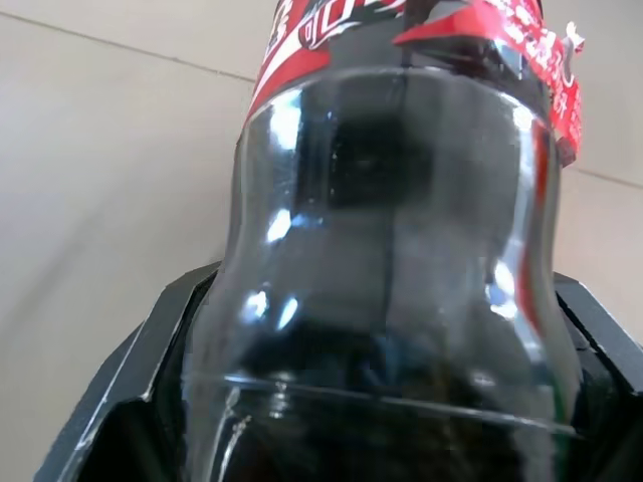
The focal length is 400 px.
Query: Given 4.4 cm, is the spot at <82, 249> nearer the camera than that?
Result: no
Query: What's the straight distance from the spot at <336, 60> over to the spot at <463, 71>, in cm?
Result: 2.1 cm
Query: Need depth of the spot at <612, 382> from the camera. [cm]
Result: 6.1 cm
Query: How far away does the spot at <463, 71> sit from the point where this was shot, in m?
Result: 0.064 m
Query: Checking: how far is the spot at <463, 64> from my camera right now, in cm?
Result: 6.5 cm
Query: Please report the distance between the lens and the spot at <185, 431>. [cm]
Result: 5.9 cm
